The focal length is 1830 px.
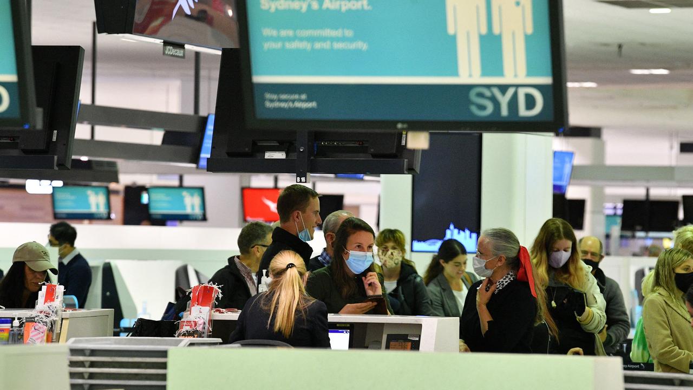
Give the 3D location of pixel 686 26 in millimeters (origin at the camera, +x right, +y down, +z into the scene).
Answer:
(3348, -1654, 18031)

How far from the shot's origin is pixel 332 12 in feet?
20.7

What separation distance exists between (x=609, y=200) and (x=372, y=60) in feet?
190

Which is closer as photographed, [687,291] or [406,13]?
[406,13]

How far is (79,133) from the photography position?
3484cm

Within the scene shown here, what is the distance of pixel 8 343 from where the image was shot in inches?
354

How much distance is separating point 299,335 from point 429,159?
10626 millimetres

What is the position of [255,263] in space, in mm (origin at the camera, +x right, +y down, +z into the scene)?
(-561, 424, 11344)

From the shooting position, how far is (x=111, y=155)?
59.9 feet

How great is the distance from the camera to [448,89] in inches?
245

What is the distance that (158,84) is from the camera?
28.7 metres

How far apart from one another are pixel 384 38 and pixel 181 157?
42.3 ft

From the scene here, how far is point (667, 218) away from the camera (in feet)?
145

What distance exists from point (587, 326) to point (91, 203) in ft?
75.9

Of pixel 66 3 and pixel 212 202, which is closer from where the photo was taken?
pixel 66 3

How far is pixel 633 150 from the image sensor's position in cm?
4531

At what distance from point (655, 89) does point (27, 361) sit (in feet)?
71.2

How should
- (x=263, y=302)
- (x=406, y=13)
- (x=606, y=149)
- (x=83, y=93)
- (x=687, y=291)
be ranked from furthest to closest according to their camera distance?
(x=606, y=149)
(x=83, y=93)
(x=687, y=291)
(x=263, y=302)
(x=406, y=13)

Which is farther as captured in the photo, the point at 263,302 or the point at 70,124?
the point at 70,124

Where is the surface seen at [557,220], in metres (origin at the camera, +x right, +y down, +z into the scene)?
(1.22, 0.15, 10.59)

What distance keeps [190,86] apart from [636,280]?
7405 millimetres

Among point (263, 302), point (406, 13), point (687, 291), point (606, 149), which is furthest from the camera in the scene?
point (606, 149)

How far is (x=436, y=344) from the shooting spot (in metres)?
8.16
